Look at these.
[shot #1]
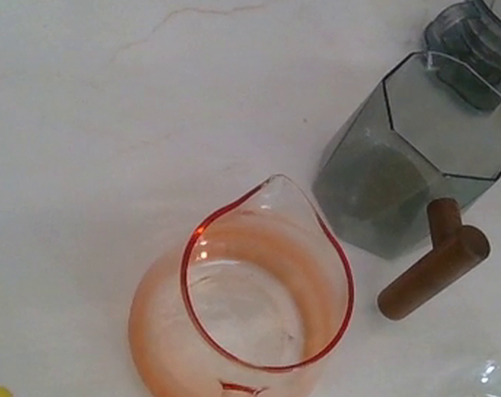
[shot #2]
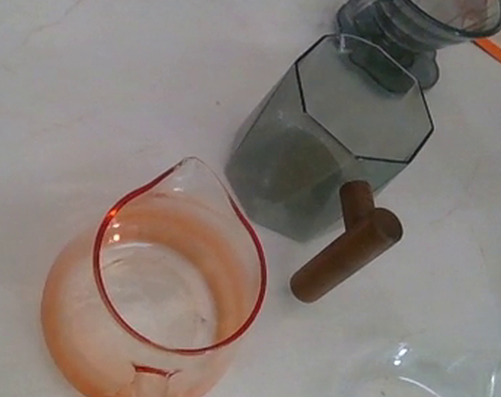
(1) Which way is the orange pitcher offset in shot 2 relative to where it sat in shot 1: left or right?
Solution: left
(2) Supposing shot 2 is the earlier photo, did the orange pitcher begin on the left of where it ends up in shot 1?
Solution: yes
